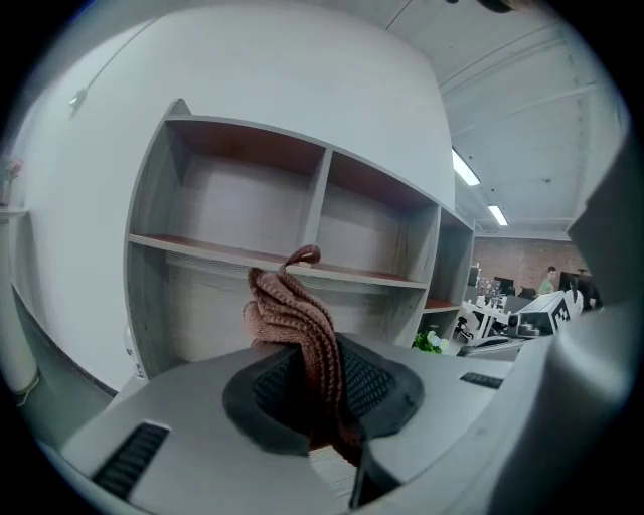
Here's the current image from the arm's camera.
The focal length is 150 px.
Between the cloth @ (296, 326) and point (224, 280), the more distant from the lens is point (224, 280).
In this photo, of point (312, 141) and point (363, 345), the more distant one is point (312, 141).
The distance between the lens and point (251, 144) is twenty-three centimetres.
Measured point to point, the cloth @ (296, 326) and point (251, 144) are thirty-two centimetres apart.
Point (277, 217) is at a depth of thirty-four centimetres.
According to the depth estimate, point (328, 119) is thirty-six centimetres from the camera.
